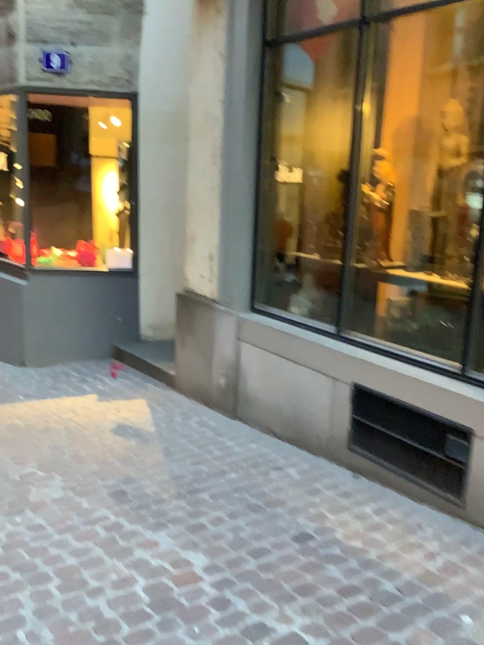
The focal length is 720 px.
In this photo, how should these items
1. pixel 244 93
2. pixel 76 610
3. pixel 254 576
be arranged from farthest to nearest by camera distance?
pixel 244 93 > pixel 254 576 > pixel 76 610

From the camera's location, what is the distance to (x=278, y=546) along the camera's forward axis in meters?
2.69

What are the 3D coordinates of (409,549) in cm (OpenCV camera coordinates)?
(63, 85, 264)

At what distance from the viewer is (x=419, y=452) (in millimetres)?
3069

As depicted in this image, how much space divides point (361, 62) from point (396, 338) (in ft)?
5.50

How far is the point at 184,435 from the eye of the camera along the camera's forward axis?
13.4 feet

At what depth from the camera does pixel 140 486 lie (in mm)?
3342

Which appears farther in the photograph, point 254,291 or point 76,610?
point 254,291

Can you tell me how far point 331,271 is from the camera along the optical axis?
395 centimetres

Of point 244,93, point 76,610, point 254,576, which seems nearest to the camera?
point 76,610

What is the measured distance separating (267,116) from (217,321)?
49.5 inches

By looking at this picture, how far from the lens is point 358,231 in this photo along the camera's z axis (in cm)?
406

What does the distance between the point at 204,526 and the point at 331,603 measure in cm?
77

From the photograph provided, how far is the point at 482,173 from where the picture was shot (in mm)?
2953

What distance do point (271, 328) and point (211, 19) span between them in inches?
77.8

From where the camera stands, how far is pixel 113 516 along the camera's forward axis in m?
3.00

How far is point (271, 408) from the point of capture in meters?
4.05

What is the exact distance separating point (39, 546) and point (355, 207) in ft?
8.17

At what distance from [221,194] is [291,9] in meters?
1.08

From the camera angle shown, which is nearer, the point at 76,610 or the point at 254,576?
the point at 76,610

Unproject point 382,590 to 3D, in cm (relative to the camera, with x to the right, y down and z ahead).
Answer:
(47, 89, 235)

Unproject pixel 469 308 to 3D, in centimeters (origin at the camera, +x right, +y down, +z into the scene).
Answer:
(94, -6, 294)
